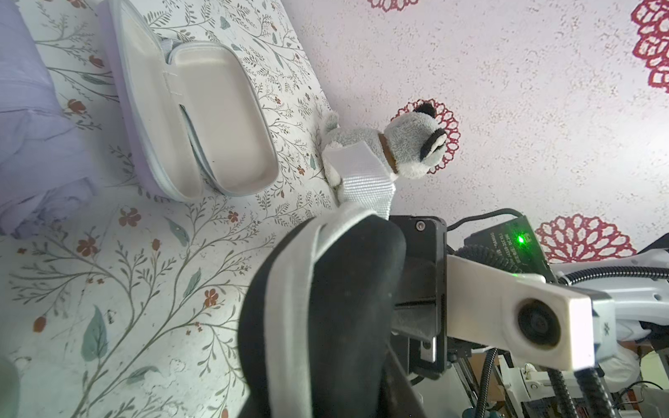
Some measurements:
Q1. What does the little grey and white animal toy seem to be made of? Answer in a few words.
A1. Soft plush fabric

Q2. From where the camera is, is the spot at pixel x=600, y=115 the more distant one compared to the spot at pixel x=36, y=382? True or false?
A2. True

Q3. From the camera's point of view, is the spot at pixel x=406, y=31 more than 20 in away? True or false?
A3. True

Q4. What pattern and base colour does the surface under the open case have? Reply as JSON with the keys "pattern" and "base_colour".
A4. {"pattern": "floral", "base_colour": "white"}

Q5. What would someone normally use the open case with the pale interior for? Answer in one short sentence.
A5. It is normally used for storing and carrying small items.

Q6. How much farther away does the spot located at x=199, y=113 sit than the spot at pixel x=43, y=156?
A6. The spot located at x=199, y=113 is farther by 6.2 in.

